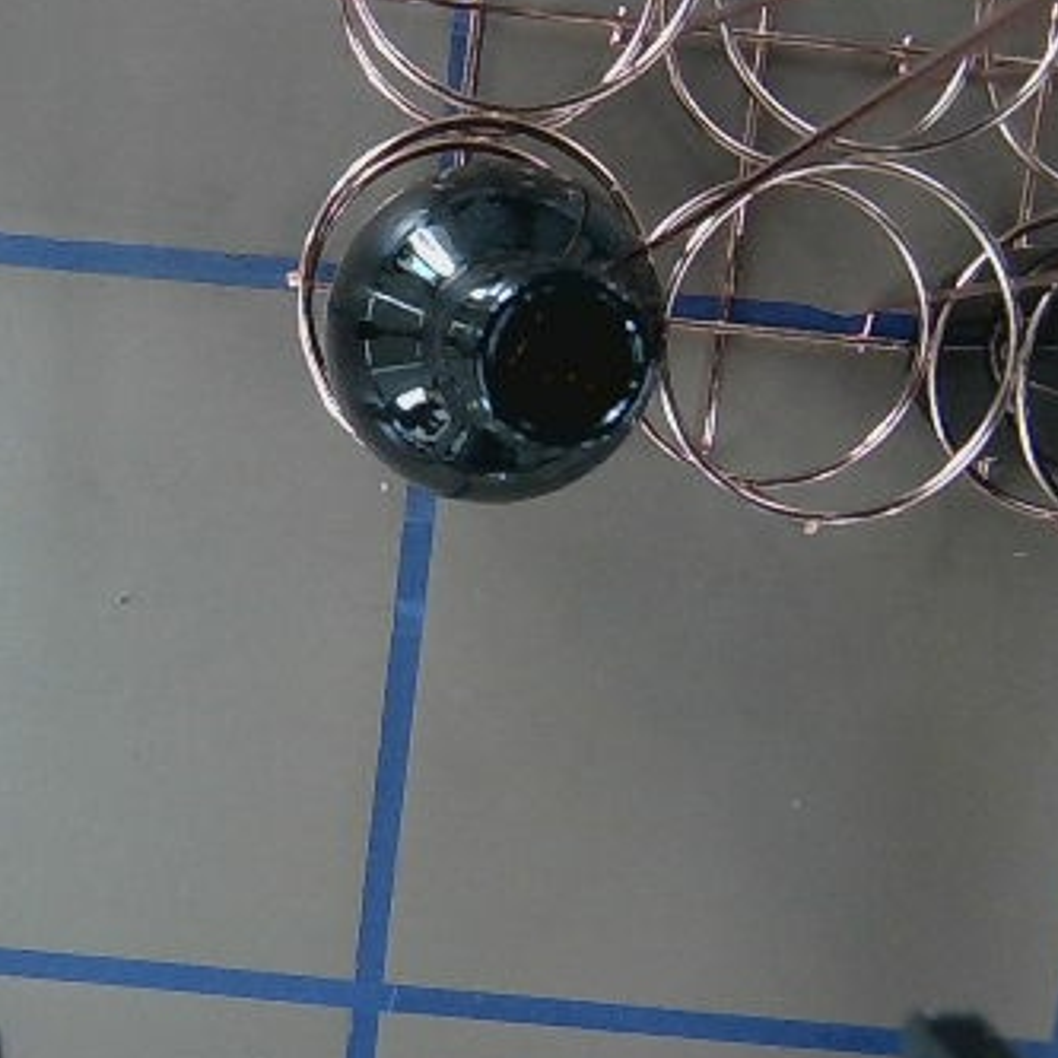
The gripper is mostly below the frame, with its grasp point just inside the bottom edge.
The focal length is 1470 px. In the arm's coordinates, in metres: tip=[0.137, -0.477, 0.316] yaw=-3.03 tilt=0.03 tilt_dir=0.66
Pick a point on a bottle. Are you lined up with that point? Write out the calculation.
Bottle: at (494, 328)
Where the gripper would land: (398, 584)
Offset right in the picture ~ 0.011 m
Offset up in the picture ~ 0.079 m
Picture right, in the arm's axes = (cos(yaw), sin(yaw)) = (cos(-3.03), sin(-3.03)) = (-0.994, -0.111)
Picture up, in the arm's axes = (-sin(yaw), cos(yaw)) = (0.111, -0.994)
Move = offset right * picture right + offset up * picture up = 0.011 * (-0.994, -0.111) + 0.079 * (0.111, -0.994) = (-0.002, -0.080) m
Goal = tip + move = (0.137, -0.477) + (-0.002, -0.080) = (0.135, -0.557) m
Distance to move = sqrt((-0.002)**2 + (-0.080)**2) = 0.080 m
Lined up (within 0.02 m)? 0.080 >= 0.02, so no
